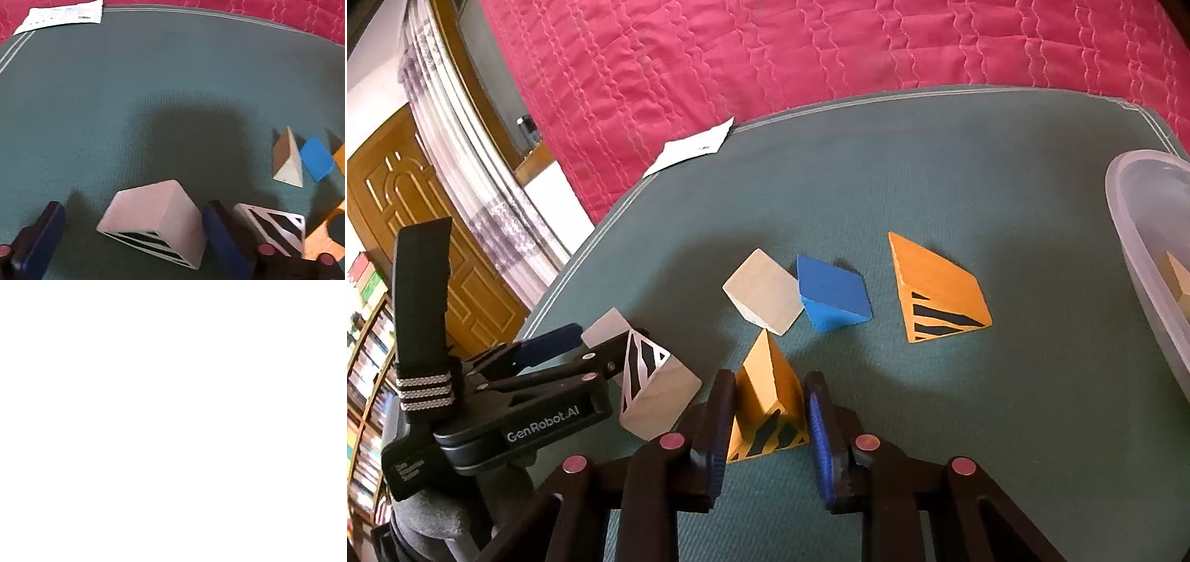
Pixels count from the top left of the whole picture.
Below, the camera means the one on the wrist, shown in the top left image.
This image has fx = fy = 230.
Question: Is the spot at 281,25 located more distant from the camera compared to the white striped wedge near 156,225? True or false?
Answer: true

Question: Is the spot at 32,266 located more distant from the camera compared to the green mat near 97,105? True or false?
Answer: false

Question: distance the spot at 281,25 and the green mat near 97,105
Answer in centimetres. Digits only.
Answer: 44

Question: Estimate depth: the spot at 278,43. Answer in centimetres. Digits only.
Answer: 33

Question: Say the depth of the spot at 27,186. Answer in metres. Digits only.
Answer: 0.12

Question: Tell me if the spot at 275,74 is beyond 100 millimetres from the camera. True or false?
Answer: true

